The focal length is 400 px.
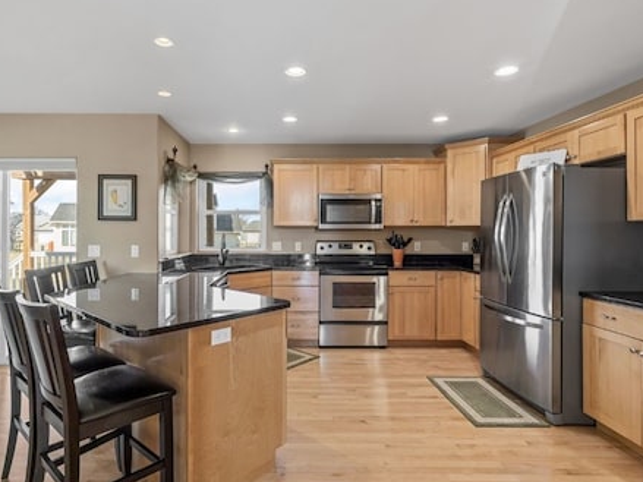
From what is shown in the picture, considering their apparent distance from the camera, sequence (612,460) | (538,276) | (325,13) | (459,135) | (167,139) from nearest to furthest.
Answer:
(325,13)
(612,460)
(538,276)
(167,139)
(459,135)

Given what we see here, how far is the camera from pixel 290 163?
4795mm

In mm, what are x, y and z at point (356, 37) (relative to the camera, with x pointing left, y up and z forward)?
(-192, 1173, 2283)

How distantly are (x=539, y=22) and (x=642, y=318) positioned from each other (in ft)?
5.63

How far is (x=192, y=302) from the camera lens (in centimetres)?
203

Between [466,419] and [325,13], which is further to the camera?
[466,419]

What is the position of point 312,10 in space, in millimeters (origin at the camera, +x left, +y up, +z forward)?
(53, 1169, 1991)

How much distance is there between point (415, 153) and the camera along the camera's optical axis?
512 cm

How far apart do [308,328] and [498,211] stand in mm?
2309

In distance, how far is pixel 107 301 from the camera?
202cm

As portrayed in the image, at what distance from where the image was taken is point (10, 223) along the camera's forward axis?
357 centimetres

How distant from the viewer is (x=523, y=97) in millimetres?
3445

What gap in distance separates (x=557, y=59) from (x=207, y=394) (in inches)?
115

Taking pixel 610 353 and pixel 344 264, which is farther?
pixel 344 264

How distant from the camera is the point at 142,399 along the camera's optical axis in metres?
1.53

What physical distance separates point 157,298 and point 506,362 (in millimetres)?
2727

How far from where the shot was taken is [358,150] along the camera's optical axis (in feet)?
16.8

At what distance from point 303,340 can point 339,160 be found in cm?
217

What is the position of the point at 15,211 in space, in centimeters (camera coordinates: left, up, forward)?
(298, 29, 358)

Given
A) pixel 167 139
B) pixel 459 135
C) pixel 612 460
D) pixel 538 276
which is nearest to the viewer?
pixel 612 460

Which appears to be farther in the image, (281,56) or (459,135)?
(459,135)

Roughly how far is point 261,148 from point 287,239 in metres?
1.21

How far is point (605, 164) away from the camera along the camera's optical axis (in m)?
3.23
